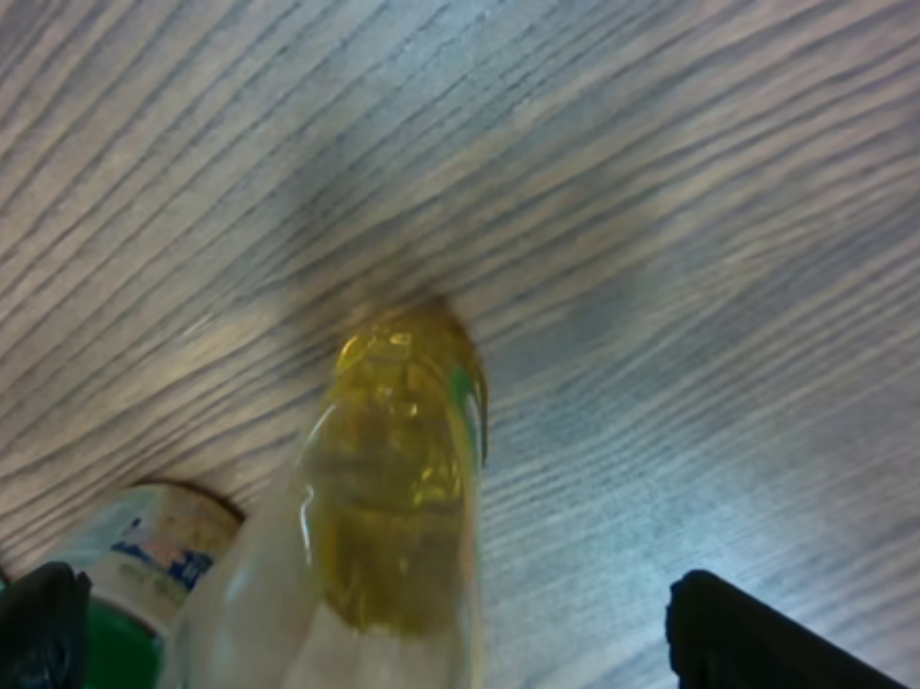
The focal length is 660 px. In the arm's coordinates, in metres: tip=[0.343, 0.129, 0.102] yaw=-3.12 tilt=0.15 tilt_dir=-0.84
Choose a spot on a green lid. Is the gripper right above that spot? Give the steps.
Green lid: pixel (120, 639)
Going straight down, the gripper lands at: (427, 391)
Gap right in the picture ~ -0.070 m
Gap up in the picture ~ -0.049 m
Picture right, in the arm's axes = (cos(yaw), sin(yaw)) = (cos(-3.12), sin(-3.12)) = (-1.000, -0.022)
Picture up, in the arm's axes = (-sin(yaw), cos(yaw)) = (0.022, -1.000)
Move = gap right * picture right + gap up * picture up = -0.070 * (-1.000, -0.022) + (-0.049) * (0.022, -1.000) = (0.069, 0.051) m
New position = tip + move = (0.343, 0.129) + (0.069, 0.051) = (0.412, 0.180) m
Distance to move = sqrt(0.069**2 + 0.051**2) = 0.086 m
Lined up (within 0.02 m)? 0.086 >= 0.02, so no
